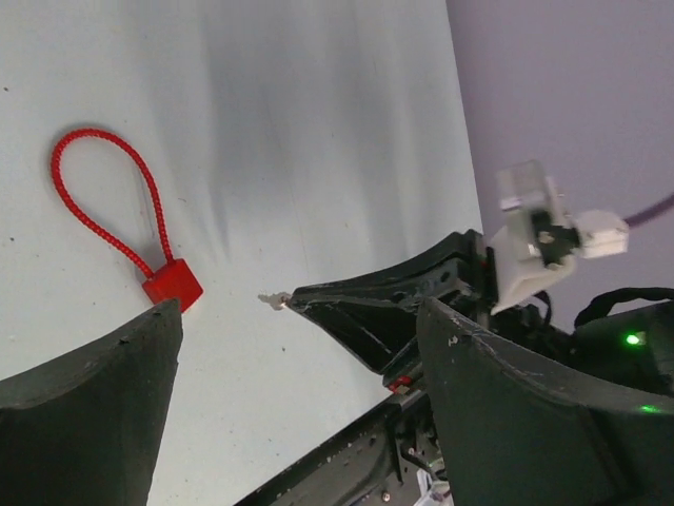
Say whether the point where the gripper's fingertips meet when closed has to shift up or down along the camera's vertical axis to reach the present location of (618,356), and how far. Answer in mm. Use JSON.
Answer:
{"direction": "down", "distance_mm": 33}

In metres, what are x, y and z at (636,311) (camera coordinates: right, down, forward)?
(0.153, 0.030, 0.243)

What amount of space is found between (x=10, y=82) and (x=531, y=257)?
1.024 ft

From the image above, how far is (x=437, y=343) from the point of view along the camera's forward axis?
0.13 metres

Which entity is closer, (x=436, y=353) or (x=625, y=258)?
(x=436, y=353)

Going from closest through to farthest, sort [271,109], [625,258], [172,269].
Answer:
[172,269] → [271,109] → [625,258]

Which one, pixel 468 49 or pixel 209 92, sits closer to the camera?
pixel 209 92

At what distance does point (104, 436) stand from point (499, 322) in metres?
0.23

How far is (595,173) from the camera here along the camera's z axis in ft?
2.30

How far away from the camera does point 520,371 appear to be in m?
0.09

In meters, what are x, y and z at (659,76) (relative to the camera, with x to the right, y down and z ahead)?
(0.432, -0.237, 0.638)

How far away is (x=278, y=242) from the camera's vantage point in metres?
0.41

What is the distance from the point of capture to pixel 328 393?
445 mm

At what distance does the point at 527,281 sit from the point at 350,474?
0.30 metres

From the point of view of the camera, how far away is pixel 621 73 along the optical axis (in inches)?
26.08

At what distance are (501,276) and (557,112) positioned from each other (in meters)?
0.57

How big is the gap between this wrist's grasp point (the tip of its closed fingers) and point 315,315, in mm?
168

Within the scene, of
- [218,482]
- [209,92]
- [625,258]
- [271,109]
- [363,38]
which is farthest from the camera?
[625,258]

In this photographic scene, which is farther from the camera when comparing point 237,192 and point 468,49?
point 468,49

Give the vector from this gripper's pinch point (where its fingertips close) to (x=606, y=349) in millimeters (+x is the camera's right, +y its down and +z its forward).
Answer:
(153, 31, 98)

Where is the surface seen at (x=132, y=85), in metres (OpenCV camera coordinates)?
(-0.148, -0.120, 0.314)

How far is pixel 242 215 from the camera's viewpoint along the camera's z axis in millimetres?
382

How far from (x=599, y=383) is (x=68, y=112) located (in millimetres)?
315

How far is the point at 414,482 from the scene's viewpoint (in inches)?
21.06

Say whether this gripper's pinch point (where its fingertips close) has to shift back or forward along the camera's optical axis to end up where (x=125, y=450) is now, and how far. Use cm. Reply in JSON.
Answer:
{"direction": "back", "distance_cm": 5.0}

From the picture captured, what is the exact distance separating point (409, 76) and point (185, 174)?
398mm

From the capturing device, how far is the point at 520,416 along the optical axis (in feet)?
0.27
